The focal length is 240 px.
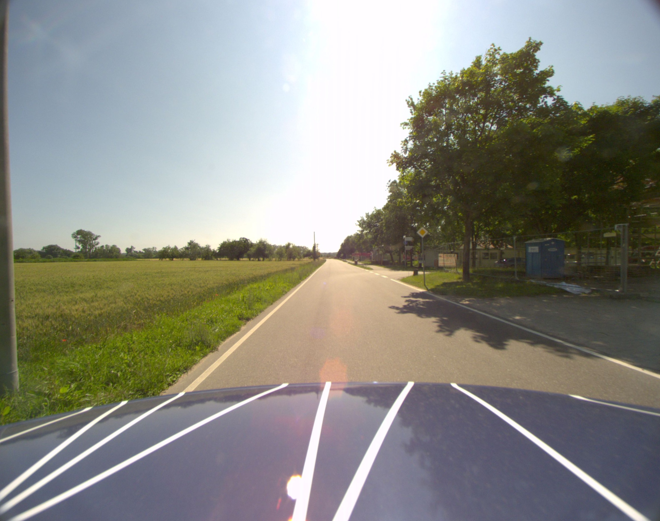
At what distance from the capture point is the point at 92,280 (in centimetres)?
1202

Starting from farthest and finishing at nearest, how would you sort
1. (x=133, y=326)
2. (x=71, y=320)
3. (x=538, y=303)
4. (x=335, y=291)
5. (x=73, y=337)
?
(x=335, y=291) → (x=538, y=303) → (x=133, y=326) → (x=71, y=320) → (x=73, y=337)

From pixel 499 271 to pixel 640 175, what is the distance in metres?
6.76

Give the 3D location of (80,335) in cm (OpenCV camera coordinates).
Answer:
(-446, 133, 435)

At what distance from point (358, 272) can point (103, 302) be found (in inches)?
798

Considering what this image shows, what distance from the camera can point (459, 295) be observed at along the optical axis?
966cm

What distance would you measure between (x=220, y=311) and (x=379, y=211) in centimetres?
5001

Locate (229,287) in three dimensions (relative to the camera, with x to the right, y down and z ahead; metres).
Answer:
(-4.36, 1.14, 10.56)

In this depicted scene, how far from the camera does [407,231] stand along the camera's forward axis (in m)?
38.4

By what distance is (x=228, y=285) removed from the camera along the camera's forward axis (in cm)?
1072

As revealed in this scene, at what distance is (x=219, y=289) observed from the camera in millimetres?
9496

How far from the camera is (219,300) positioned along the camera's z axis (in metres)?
9.54

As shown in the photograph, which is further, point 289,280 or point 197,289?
point 289,280

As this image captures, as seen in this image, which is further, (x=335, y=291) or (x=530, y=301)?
(x=335, y=291)

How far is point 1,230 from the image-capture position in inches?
103

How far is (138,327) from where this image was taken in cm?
549

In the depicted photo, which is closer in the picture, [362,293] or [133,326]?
[133,326]

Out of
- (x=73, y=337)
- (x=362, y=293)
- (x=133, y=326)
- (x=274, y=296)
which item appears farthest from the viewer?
(x=362, y=293)

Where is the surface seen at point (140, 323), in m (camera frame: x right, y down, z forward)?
(-4.28, 1.42, 5.51)

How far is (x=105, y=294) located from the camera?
27.6 ft

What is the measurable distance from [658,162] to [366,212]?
46105mm

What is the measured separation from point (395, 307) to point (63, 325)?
7791 mm

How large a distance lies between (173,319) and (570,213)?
18.8m
